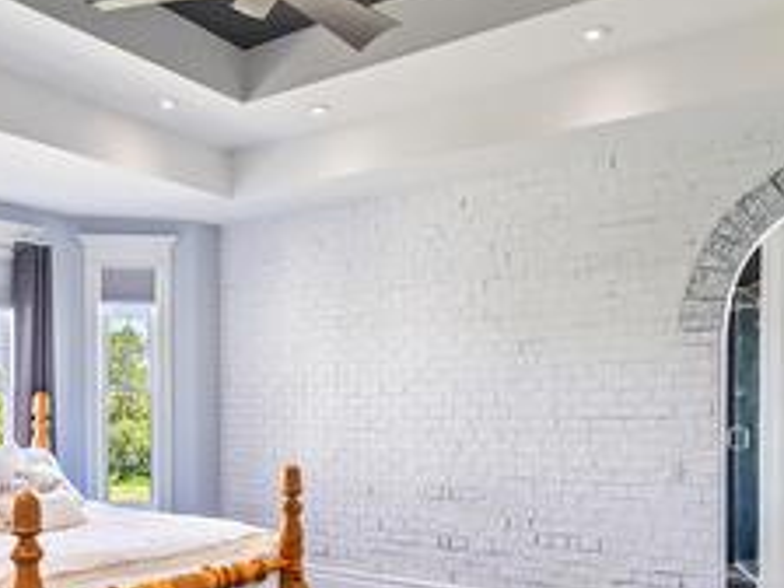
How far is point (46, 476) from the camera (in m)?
4.574
